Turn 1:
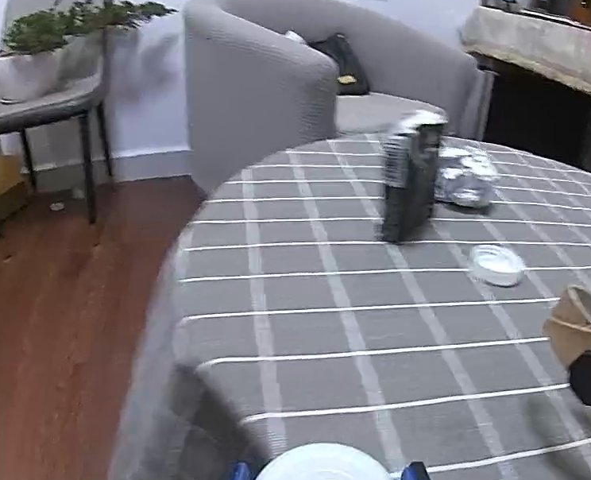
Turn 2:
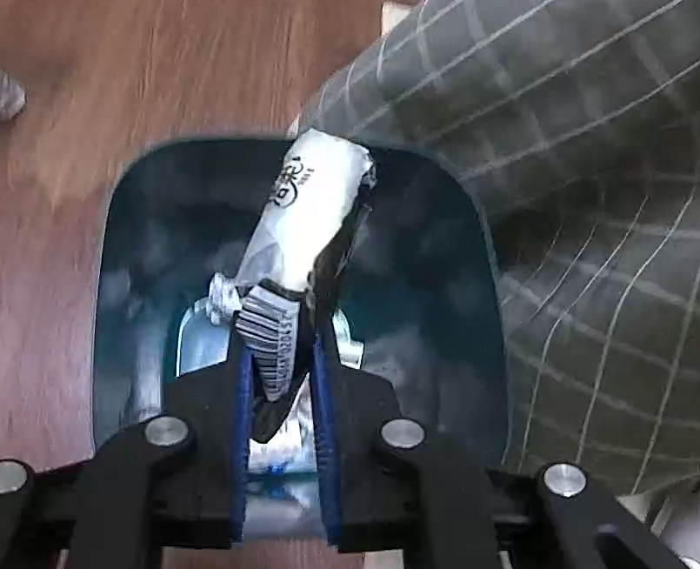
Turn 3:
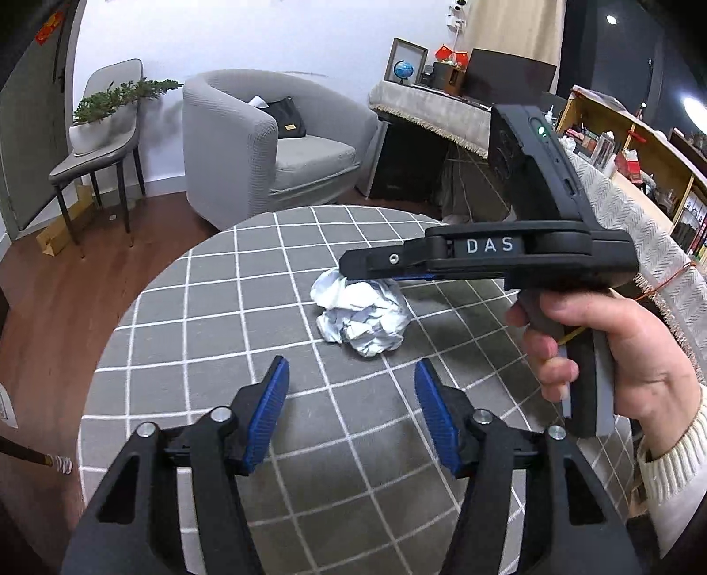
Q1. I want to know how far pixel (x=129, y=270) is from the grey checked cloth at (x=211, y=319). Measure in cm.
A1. 99.0

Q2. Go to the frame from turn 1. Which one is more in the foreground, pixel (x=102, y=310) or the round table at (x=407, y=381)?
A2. round table at (x=407, y=381)

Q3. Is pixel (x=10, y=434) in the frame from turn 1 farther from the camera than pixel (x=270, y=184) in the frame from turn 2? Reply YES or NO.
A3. YES

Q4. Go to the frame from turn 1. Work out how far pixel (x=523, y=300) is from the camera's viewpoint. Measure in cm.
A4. 24.9

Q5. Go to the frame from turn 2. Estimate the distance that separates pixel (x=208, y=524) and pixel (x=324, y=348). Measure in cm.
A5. 4.6

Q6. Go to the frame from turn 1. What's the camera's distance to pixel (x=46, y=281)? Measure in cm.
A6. 117.8

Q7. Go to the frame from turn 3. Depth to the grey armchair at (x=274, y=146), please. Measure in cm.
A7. 63.7

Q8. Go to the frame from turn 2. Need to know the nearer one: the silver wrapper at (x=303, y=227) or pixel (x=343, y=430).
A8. pixel (x=343, y=430)

